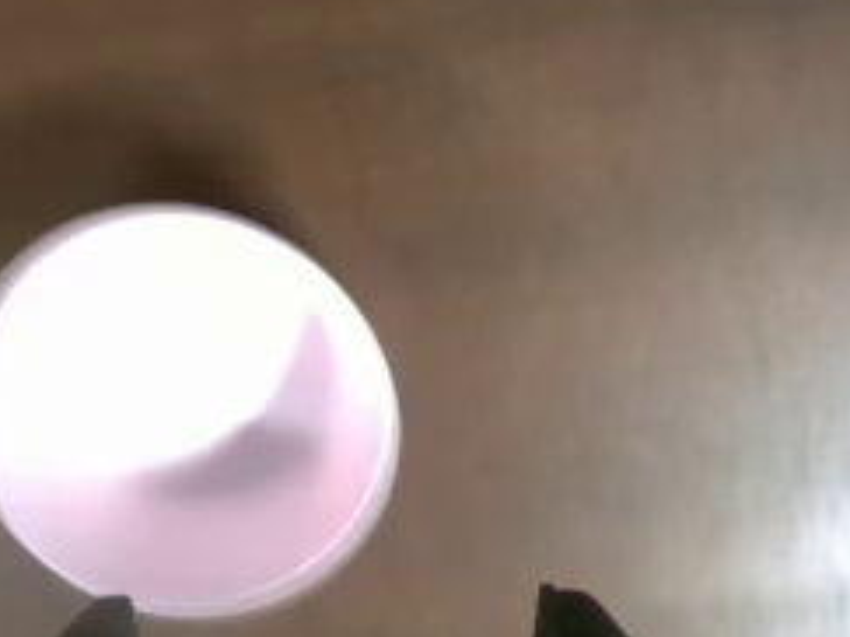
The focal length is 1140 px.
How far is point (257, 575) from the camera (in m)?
0.35
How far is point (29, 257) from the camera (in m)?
0.35
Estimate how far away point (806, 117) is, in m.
0.34
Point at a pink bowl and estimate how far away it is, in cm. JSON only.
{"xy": [176, 404], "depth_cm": 36.8}
